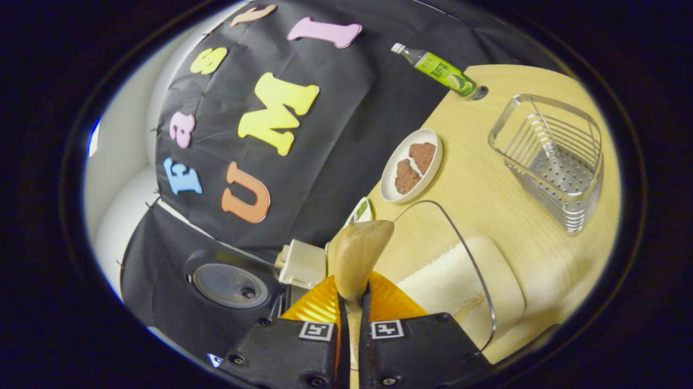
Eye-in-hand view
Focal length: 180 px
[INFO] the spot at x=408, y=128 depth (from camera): 62 cm
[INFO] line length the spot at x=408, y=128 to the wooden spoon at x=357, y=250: 66 cm
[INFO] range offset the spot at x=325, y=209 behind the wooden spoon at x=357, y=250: 74 cm
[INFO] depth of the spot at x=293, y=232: 90 cm
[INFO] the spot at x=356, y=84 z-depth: 54 cm
